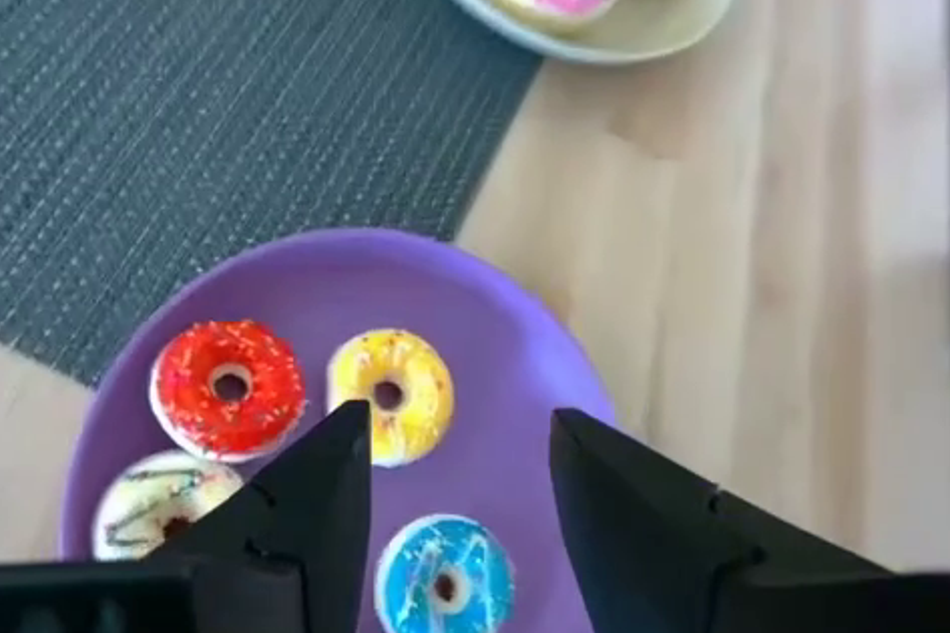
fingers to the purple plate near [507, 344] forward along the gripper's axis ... 15 centimetres
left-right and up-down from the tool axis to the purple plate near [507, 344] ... 3 centimetres right, 5 centimetres down
